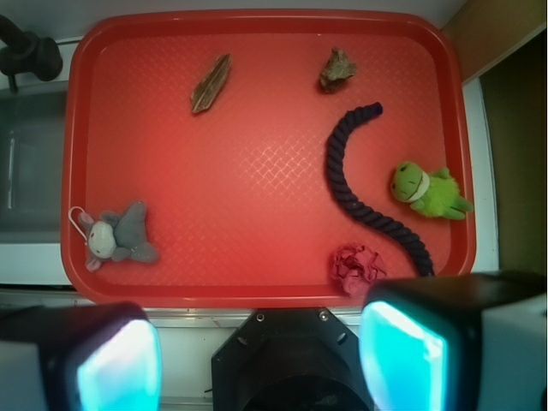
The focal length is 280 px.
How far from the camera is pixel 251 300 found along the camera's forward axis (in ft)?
0.847

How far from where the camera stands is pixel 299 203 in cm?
27.5

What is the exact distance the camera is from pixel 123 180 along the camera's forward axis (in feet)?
0.916

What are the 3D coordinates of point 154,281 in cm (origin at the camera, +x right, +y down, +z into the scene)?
(-10.3, 6.9, 27.1)

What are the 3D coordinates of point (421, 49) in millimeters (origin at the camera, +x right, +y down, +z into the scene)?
(174, -174, 289)

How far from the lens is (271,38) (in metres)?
0.290

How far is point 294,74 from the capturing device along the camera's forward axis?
0.286m

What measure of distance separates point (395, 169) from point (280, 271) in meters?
0.152

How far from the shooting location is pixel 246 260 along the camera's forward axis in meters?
0.271

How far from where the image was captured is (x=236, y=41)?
290mm

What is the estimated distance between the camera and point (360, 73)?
11.26 inches

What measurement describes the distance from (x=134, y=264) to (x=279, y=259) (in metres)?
0.142

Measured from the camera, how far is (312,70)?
286 mm

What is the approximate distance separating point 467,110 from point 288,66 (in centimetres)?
19.7

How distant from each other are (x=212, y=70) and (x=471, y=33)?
25.4cm

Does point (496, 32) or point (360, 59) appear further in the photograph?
point (360, 59)

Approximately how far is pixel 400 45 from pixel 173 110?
0.250m

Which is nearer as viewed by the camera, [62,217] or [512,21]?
[512,21]

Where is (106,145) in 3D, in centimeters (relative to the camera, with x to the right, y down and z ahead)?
(-15.7, -6.5, 28.2)

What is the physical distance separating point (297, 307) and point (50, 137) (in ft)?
1.037
